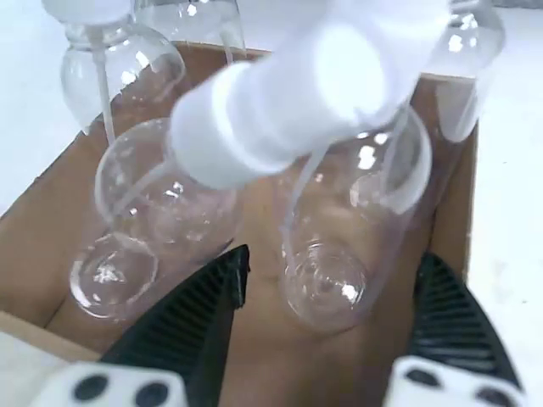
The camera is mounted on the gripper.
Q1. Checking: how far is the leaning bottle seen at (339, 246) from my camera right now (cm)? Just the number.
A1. 18.2

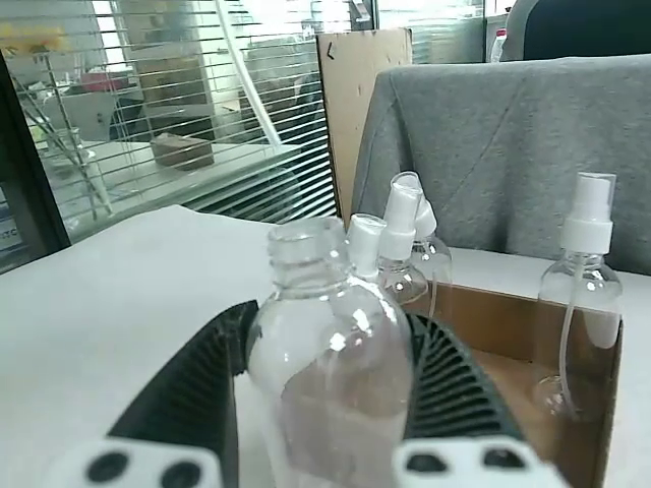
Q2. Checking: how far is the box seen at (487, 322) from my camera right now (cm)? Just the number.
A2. 34.8

